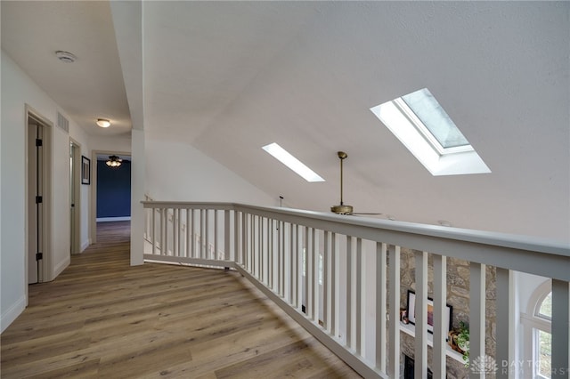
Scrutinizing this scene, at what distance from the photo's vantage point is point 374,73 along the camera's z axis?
2.03 metres

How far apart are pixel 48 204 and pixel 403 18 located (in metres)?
3.96

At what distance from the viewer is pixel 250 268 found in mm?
2861

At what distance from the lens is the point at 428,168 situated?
9.20 ft

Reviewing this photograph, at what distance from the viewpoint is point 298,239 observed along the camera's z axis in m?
1.94

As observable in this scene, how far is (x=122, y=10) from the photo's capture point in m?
1.44

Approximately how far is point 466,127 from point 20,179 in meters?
3.85

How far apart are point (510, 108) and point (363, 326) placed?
68.7 inches

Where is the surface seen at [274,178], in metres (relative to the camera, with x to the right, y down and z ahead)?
(-0.21, -0.23, 5.34)

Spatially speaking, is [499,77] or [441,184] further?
[441,184]

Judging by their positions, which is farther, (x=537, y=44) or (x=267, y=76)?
(x=267, y=76)

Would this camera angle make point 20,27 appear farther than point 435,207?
No

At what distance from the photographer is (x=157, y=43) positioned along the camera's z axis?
195 centimetres

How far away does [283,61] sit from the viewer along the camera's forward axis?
2.27 m

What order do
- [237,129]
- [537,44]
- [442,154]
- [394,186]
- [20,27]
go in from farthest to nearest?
[237,129] > [394,186] > [442,154] > [20,27] > [537,44]

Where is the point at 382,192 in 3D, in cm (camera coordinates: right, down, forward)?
(138, 4, 362)

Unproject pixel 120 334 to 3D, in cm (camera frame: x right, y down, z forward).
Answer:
(-118, 104, 184)

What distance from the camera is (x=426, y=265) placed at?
1.11 m

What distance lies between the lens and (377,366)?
4.41ft

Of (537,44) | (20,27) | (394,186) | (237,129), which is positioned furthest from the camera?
(237,129)

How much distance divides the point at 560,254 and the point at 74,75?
3641 mm

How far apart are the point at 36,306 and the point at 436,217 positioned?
175 inches

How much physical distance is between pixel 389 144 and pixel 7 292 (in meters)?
3.61
